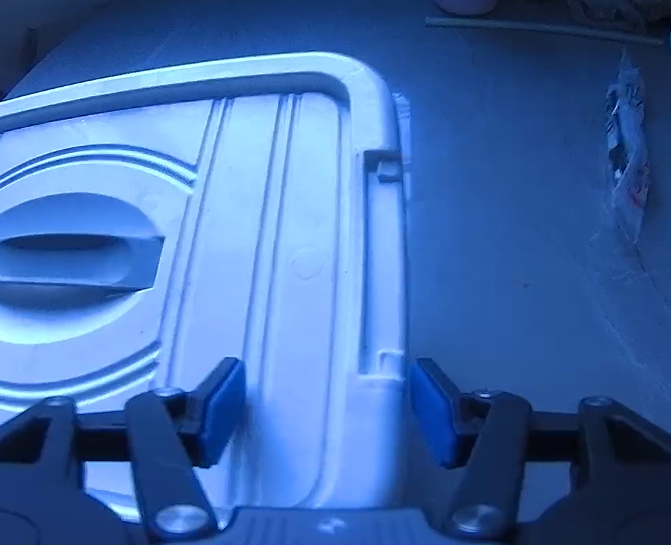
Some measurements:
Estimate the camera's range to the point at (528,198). 37.3 cm
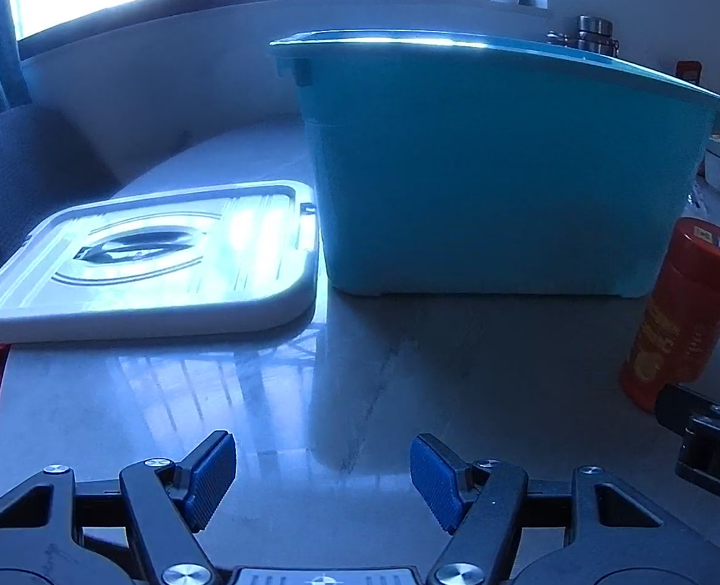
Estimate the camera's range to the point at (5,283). 32.8 cm
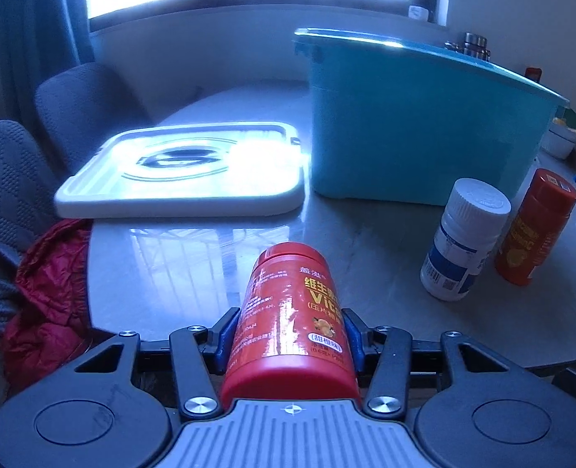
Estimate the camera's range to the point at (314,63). 23.4 cm
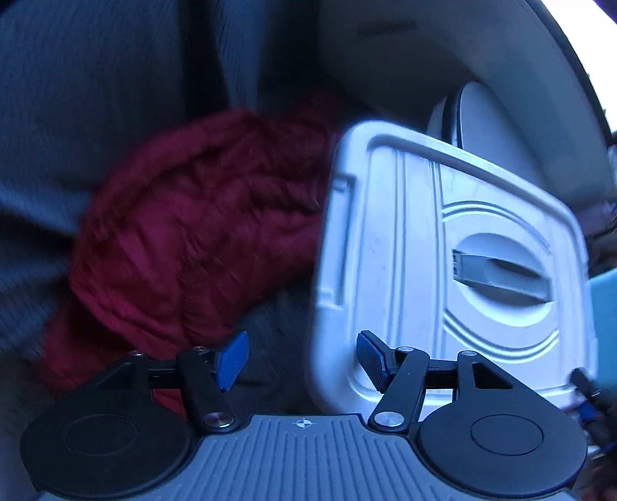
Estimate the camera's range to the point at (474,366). 8.0 cm
